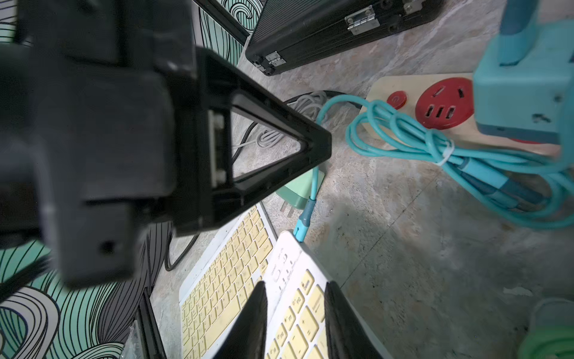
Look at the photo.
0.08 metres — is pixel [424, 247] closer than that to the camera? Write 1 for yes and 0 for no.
0
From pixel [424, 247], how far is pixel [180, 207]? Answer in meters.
0.164 metres.
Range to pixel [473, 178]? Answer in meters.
0.115 metres.
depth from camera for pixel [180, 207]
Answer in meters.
0.072 metres.
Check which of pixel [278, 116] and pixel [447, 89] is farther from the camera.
Pixel [447, 89].
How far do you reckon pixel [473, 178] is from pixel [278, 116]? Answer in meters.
0.115 metres.
